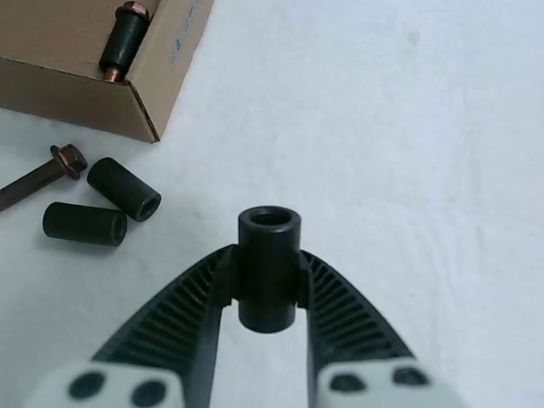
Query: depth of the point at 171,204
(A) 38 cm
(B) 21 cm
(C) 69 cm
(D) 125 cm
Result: B
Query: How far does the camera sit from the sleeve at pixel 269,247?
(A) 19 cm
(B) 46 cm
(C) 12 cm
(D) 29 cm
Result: C
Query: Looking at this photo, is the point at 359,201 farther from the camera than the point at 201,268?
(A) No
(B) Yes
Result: B
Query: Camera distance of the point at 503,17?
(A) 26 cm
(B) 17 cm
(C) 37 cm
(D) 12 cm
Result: A
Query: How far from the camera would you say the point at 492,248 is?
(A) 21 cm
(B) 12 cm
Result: A
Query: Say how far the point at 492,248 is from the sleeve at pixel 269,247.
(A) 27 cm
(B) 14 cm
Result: B
